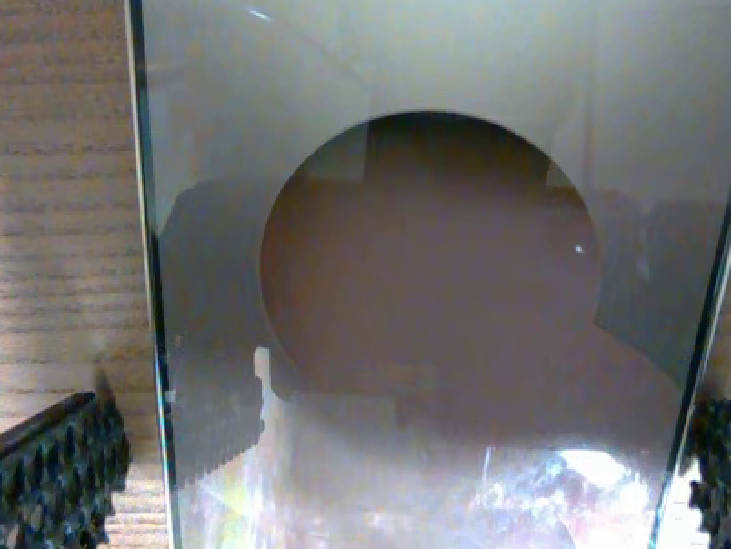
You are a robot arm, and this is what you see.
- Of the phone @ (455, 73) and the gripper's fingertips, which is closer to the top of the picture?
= the phone @ (455, 73)
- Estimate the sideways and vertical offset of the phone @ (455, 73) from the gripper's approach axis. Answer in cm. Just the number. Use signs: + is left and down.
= [-0.5, -5.6]
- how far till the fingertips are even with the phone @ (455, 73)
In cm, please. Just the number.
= 0.6
